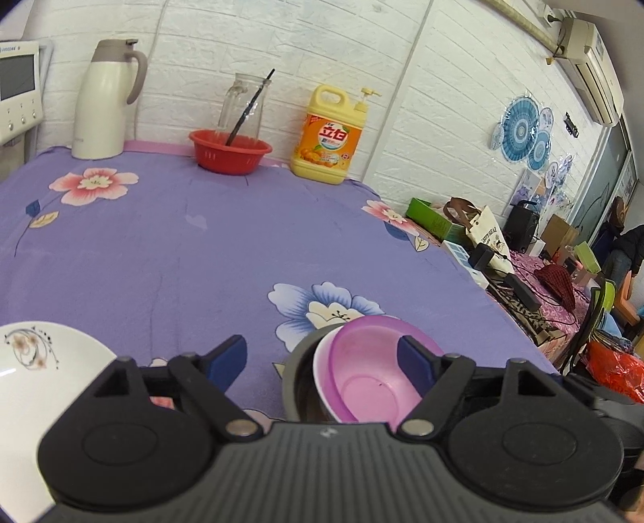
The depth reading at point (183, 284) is 0.263m.
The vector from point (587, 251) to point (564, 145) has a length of 0.641m.
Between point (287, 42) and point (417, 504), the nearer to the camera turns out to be point (417, 504).
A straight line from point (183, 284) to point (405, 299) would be 0.263m long.
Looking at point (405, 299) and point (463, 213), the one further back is point (463, 213).
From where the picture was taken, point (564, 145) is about 1.182m away.
